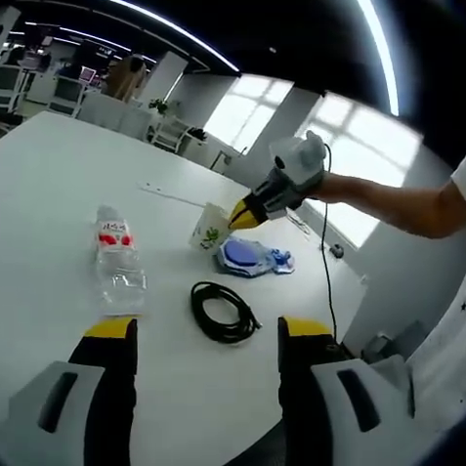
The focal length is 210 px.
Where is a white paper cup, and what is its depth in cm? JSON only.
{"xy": [207, 229], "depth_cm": 35.5}
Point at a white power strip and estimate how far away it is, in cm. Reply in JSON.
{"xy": [168, 195], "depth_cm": 58.6}
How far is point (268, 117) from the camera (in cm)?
320.3
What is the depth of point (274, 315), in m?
0.38
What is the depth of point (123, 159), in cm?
63.2
